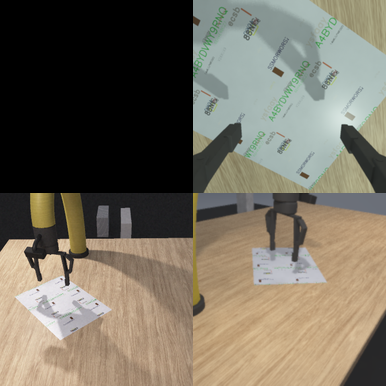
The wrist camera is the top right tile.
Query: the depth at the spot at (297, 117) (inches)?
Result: The z-distance from the camera to the spot at (297, 117) is 8.3in.
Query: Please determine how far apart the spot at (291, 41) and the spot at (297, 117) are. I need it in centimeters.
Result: The vector from the spot at (291, 41) to the spot at (297, 117) has a length of 9.4cm.
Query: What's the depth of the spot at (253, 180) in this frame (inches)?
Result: Measured from the camera, the spot at (253, 180) is 9.4in away.
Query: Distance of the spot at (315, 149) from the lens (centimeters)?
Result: The z-distance from the camera to the spot at (315, 149) is 22.2cm.
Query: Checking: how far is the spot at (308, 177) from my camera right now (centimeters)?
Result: Measured from the camera, the spot at (308, 177) is 23.4cm away.
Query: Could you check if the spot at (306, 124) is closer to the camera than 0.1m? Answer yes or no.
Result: No
